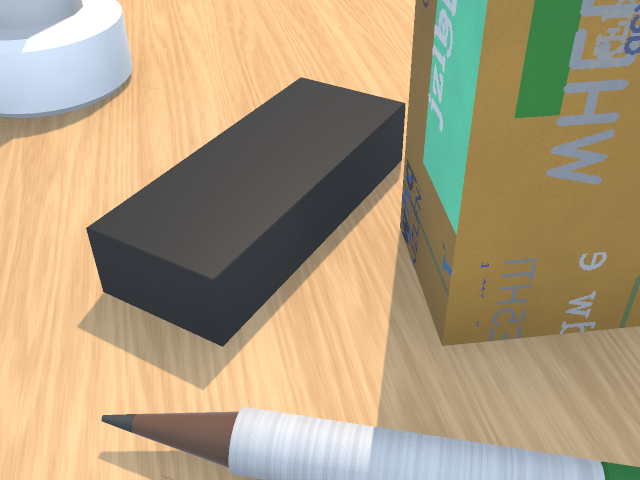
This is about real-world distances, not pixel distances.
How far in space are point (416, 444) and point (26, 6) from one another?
0.244 m

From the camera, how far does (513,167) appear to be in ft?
0.528

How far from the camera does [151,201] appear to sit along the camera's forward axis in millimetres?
210

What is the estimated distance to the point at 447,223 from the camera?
178mm

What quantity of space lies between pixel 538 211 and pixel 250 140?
0.348 feet

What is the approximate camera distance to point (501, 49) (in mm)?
143

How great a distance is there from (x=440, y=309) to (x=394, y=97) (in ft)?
0.492

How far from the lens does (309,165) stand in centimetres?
22.5

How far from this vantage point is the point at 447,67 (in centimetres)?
16.7

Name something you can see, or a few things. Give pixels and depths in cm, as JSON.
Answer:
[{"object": "block", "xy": [247, 207], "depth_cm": 20.7}]

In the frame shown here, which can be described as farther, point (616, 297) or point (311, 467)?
point (616, 297)

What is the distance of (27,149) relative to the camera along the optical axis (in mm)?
285

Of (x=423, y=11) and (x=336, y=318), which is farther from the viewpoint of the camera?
(x=336, y=318)

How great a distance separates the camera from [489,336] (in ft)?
0.639

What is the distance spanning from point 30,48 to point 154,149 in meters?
0.066

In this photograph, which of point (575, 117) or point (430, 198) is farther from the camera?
point (430, 198)

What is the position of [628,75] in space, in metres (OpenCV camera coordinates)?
(0.066, -0.035, 0.150)

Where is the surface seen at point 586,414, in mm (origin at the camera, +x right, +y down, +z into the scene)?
(67, 44, 177)
